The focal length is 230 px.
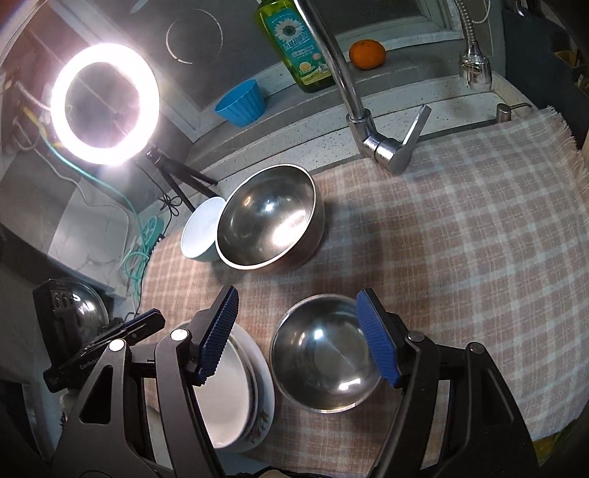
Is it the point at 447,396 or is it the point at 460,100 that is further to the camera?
the point at 460,100

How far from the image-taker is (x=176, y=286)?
15.84 inches

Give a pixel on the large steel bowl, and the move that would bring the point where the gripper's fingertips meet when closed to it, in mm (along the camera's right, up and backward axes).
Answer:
(269, 217), offset (-36, 57, -178)

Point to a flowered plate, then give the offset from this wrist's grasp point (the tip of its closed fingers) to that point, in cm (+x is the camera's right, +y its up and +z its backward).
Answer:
(265,412), offset (-3.4, -16.4, -6.4)

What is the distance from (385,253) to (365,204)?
0.237 ft

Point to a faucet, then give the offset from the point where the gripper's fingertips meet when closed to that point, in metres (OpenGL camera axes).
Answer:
[372,140], offset (0.102, 0.160, -0.145)

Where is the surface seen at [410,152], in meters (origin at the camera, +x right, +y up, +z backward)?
(0.147, 0.103, -0.250)

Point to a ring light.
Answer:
[105,103]

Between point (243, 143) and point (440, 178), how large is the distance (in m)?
0.403

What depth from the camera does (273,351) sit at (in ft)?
0.647

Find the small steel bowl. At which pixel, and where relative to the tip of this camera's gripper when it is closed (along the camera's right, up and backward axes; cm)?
[326,353], offset (3.1, -8.8, -8.0)

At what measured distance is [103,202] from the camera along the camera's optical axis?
579 millimetres

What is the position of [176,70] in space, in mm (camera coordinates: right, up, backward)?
(-295, 405, -400)

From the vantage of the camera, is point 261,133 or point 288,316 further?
point 261,133

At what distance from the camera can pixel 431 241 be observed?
0.724 ft

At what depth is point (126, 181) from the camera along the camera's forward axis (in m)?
0.552

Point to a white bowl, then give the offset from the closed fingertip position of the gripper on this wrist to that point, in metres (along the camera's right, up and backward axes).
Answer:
(225,386), offset (-0.098, -0.177, -0.122)

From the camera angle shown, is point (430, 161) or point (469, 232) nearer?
point (469, 232)

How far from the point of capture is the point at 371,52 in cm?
30.1

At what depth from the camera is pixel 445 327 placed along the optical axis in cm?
17.6

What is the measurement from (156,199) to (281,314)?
0.606 m

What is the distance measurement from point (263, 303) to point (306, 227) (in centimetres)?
13.2

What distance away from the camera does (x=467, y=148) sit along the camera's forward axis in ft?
0.780
